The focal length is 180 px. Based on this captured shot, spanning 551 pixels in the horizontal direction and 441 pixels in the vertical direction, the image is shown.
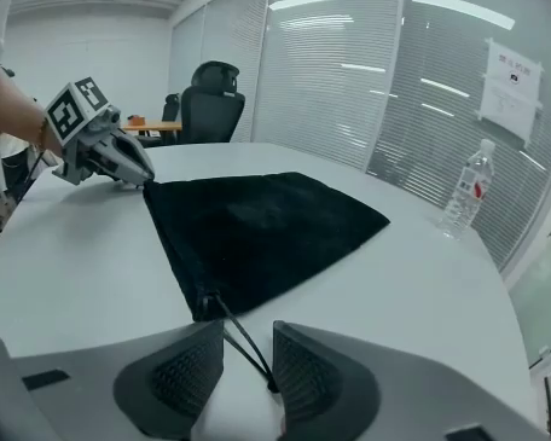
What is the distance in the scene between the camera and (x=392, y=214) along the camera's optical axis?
0.37 m

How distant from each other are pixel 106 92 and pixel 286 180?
3516 millimetres

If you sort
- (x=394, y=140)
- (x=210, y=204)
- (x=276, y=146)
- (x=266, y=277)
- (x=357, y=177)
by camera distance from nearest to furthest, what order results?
(x=266, y=277) → (x=210, y=204) → (x=357, y=177) → (x=276, y=146) → (x=394, y=140)

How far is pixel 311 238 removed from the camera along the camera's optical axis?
0.22m

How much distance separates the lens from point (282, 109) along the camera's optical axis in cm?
140.5

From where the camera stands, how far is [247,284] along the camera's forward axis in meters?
0.14

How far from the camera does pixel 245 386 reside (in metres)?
0.08

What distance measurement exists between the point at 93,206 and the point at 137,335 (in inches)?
9.18

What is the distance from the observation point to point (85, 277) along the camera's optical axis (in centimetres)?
10.7

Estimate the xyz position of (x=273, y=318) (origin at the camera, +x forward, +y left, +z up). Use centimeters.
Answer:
(12.6, 0.0, -7.3)

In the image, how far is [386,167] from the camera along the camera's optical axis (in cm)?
105.8

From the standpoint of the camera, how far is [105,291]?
0.10m

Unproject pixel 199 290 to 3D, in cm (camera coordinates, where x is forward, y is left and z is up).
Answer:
(12.2, 5.5, -5.2)

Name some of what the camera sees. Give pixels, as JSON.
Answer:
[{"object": "water bottle", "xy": [463, 191]}]

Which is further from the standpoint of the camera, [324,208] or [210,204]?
[324,208]

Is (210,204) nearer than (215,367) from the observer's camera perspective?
No

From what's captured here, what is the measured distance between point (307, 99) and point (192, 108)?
0.86 m

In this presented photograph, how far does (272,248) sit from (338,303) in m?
0.08
